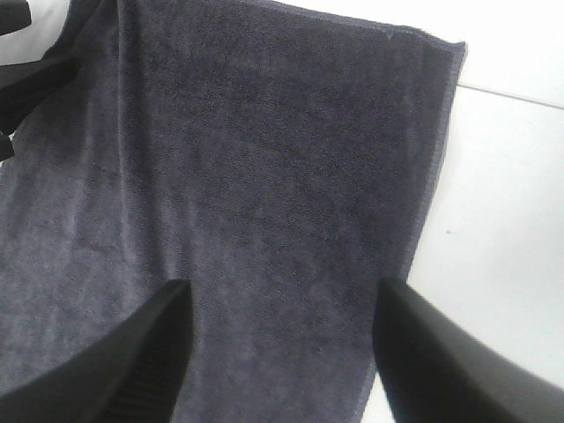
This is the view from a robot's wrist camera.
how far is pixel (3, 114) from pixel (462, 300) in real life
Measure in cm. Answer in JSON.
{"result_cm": 31.0}
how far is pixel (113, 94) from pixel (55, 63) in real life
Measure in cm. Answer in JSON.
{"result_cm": 4.7}
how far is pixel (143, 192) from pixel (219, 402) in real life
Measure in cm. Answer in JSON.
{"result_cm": 14.4}
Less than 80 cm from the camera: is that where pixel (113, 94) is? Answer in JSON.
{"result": true}
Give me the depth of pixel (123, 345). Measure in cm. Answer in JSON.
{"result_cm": 8.2}
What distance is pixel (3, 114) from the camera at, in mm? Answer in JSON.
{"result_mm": 296}
